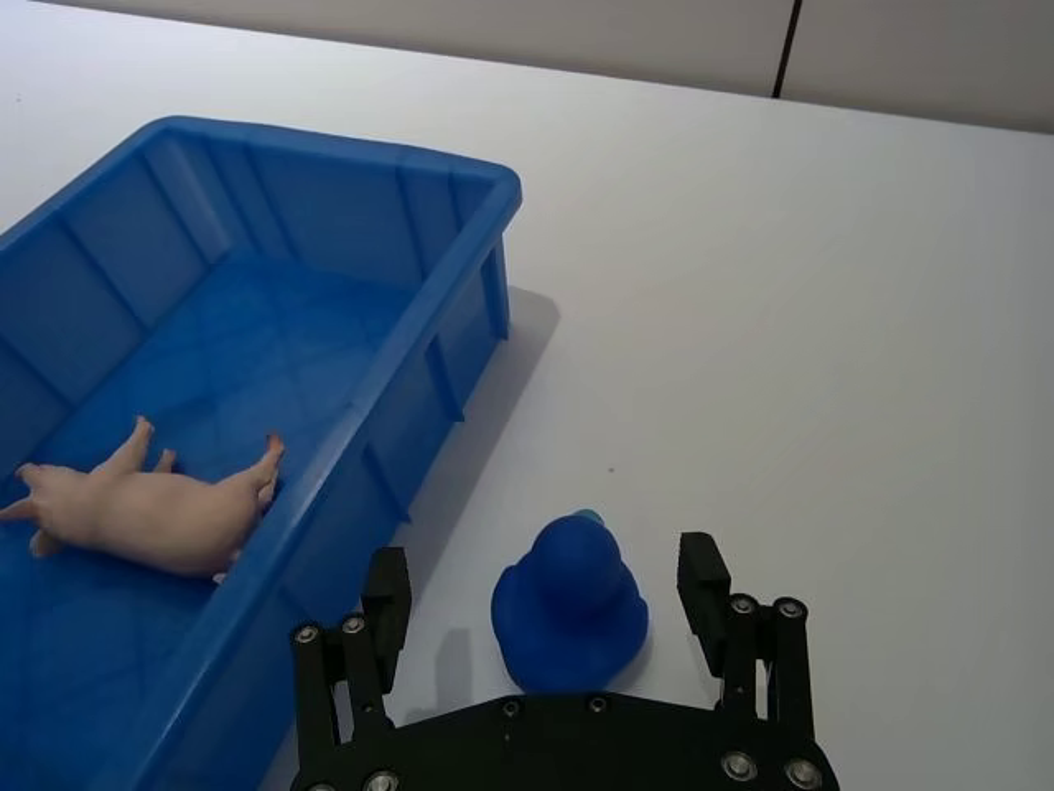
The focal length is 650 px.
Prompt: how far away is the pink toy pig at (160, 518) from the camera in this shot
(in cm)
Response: 20.6 cm

